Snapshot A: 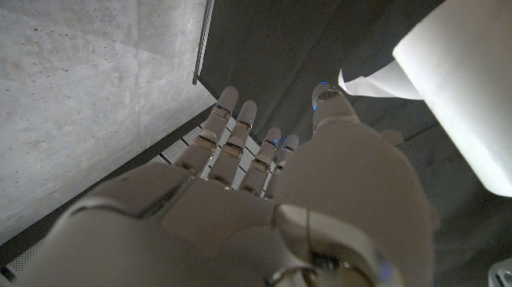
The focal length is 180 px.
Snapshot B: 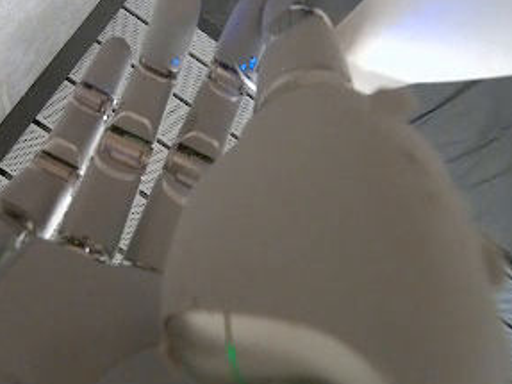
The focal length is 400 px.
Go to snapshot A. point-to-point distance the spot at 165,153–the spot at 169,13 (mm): 886
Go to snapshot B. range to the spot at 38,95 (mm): 1244
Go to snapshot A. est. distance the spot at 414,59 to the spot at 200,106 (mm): 1518
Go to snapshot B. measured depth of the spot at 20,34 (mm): 1002
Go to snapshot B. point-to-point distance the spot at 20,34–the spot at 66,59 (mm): 316
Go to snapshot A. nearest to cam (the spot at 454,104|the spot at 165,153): spot at 454,104
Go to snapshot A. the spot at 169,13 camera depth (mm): 649
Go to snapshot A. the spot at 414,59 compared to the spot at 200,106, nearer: spot at 414,59
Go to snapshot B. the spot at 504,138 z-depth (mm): 724
